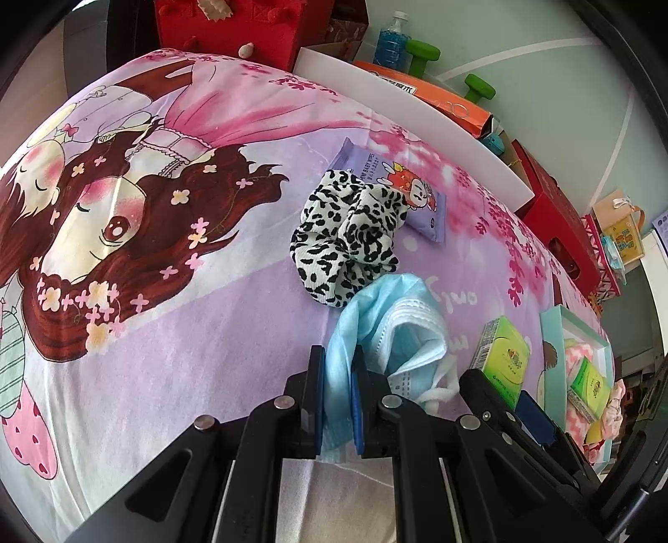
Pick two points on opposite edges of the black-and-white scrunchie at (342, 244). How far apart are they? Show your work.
Actual span ~ 6.3 cm
Edges: (325, 304), (369, 184)
Span in pixels = sqrt((369 - 325)**2 + (304 - 184)**2) = 128 px
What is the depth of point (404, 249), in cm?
17.9
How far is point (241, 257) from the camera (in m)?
0.132
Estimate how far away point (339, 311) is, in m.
0.139
